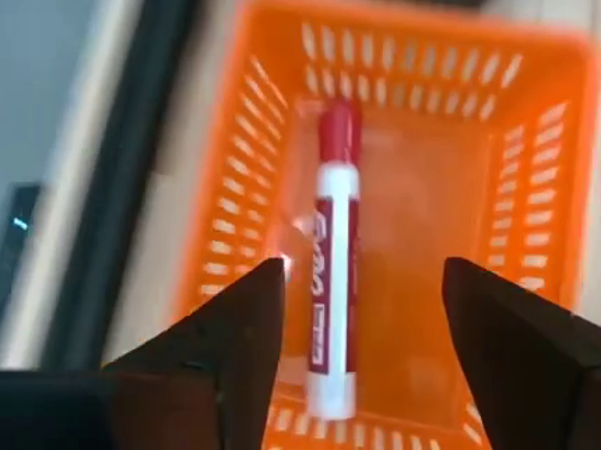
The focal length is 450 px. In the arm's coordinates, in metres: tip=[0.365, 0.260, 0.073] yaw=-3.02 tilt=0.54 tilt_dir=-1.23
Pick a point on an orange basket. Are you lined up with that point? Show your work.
Orange basket: pixel (534, 157)
Where the gripper would land: (377, 282)
Offset right in the picture ≈ 0.056 m
Offset up in the picture ≈ 0.043 m
Picture right, in the arm's axes = (cos(yaw), sin(yaw)) = (cos(-3.02), sin(-3.02)) = (-0.993, -0.121)
Picture up, in the arm's axes = (-sin(yaw), cos(yaw)) = (0.121, -0.993)
Move = offset right × picture right + offset up × picture up = 0.056 × (-0.993, -0.121) + 0.043 × (0.121, -0.993) = (-0.050, -0.049) m
Goal = tip + move = (0.365, 0.260) + (-0.050, -0.049) = (0.315, 0.211) m
Distance to move = √((-0.050)² + (-0.049)²) = 0.070 m
Lined up (within 0.02 m)? 0.070 ≥ 0.02, so no
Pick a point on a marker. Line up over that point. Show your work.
Marker: pixel (334, 239)
Where the gripper would land: (377, 282)
Offset right in the picture ≈ -0.015 m
Offset up in the picture ≈ 0.016 m
Picture right, in the arm's axes = (cos(yaw), sin(yaw)) = (cos(-3.02), sin(-3.02)) = (-0.993, -0.121)
Picture up, in the arm's axes = (-sin(yaw), cos(yaw)) = (0.121, -0.993)
Move = offset right × picture right + offset up × picture up = -0.015 × (-0.993, -0.121) + 0.016 × (0.121, -0.993) = (0.017, -0.014) m
Goal = tip + move = (0.365, 0.260) + (0.017, -0.014) = (0.382, 0.246) m
Distance to move = √(0.017² + (-0.014)²) = 0.022 m
Lined up before moving (within 0.02 m)? 0.022 ≥ 0.02, so no
